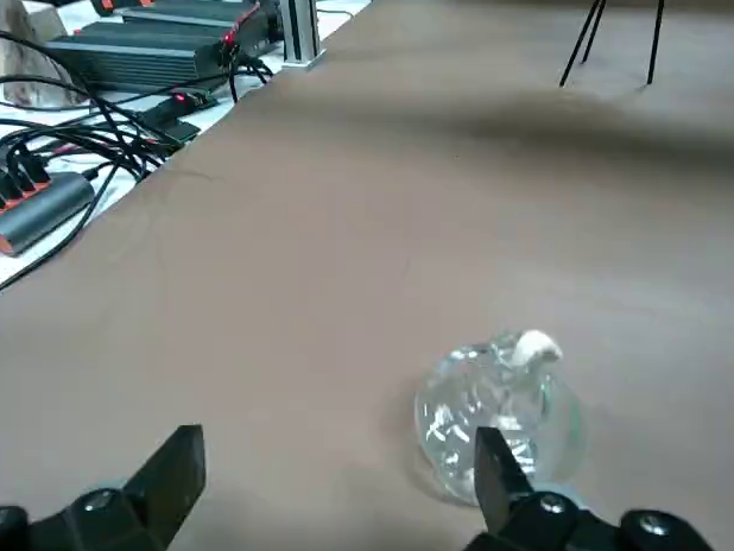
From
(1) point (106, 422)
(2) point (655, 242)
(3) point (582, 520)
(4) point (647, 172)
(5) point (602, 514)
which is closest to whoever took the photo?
(3) point (582, 520)

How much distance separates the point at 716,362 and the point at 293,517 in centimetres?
27.2

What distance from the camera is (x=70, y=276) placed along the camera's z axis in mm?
368

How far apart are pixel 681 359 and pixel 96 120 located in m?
0.683

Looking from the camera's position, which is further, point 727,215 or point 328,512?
point 727,215

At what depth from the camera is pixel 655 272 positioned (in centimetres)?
34.9

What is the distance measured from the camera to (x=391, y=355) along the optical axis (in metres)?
0.300

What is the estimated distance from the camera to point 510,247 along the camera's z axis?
1.233 ft

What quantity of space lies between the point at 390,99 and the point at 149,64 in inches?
12.84

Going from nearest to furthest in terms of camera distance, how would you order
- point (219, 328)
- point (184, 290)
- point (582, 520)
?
point (582, 520)
point (219, 328)
point (184, 290)

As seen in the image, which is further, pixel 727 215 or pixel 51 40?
pixel 51 40

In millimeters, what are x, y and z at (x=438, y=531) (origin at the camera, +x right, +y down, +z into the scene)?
(35, 125, 221)

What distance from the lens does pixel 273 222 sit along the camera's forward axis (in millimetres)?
411

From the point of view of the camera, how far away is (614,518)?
22.2 centimetres

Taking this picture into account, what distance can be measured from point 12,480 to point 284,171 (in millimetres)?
336

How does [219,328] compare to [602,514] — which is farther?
[219,328]

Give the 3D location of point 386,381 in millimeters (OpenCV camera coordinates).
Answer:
(12, 66, 286)

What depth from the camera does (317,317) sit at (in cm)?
32.6

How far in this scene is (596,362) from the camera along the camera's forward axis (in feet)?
0.952

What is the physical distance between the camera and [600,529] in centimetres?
9.4

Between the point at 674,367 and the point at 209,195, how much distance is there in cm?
40.6

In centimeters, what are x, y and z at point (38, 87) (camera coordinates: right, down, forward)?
(-44.6, -25.6, 62.4)

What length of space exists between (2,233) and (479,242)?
0.386 metres
